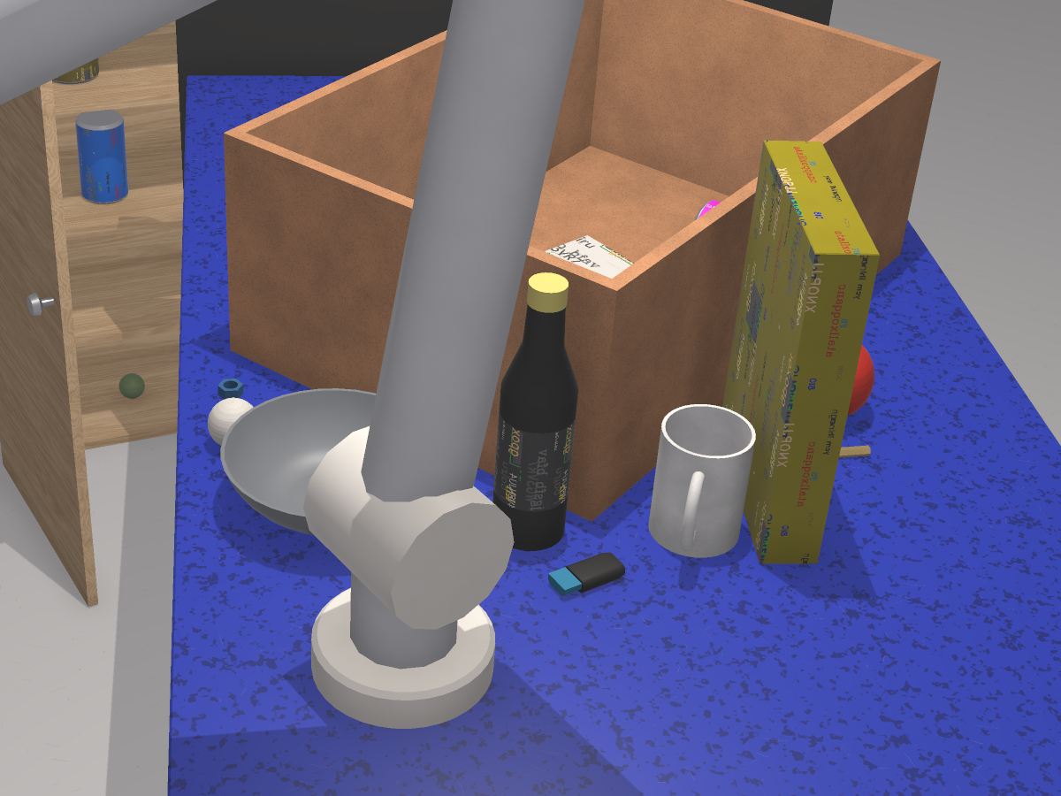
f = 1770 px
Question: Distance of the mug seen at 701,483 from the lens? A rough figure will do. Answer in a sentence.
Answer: From the viewpoint of this photo, the mug seen at 701,483 is 1.4 m away.

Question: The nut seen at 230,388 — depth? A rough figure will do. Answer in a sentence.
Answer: In this image, the depth of the nut seen at 230,388 is roughly 1.6 m.

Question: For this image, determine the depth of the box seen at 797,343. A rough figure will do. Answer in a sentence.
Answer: The box seen at 797,343 is at a depth of 1.3 m.

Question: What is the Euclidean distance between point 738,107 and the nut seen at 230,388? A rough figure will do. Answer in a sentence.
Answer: Taking depth into account, point 738,107 and the nut seen at 230,388 are 0.7 m apart.

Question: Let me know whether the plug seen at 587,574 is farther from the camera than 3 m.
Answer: no

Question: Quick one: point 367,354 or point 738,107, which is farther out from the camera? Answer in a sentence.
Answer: Seen from the camera, of point 738,107 and point 367,354 the further one is point 738,107.

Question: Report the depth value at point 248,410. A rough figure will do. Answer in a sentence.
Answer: In this image, the depth of point 248,410 is roughly 1.5 m.

